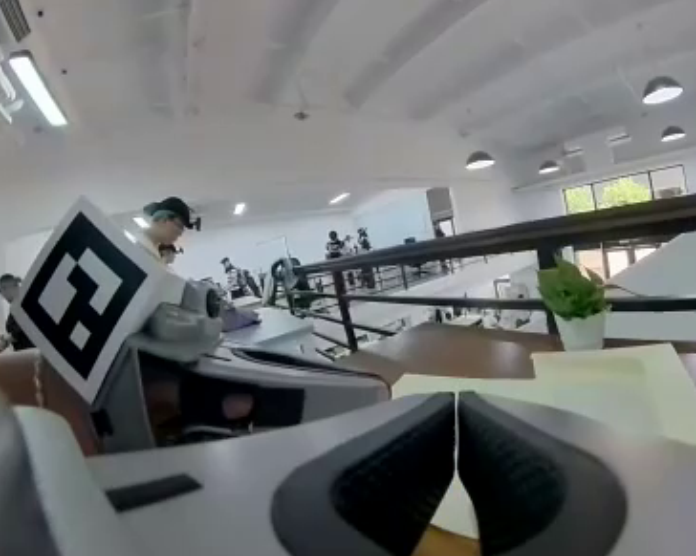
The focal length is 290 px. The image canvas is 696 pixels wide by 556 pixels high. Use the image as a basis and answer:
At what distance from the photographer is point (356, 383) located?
0.525ft

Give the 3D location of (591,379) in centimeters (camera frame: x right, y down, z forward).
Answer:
(37.7, 18.1, 34.7)

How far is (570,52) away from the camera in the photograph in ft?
8.202

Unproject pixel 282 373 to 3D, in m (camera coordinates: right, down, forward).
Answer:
(-0.034, 0.047, 0.147)

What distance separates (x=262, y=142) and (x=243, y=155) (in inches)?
13.77

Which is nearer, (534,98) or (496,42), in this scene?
(496,42)

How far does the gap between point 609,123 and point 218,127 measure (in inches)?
274.50

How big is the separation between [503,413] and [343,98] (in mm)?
4998

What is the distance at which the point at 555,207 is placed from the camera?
4.771 m

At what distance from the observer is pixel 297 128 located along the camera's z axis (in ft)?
14.576

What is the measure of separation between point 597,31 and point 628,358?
14.876 feet

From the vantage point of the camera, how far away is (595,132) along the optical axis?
3.902 metres

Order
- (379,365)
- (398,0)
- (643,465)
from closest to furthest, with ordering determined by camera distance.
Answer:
(643,465) < (379,365) < (398,0)

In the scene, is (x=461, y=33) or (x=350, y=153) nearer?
(x=461, y=33)

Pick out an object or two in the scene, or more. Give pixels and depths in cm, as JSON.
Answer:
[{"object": "folder", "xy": [626, 388], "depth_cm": 28.8}]

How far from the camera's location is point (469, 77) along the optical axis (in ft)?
11.639

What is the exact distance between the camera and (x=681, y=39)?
1.358m

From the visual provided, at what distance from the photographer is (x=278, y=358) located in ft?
0.634
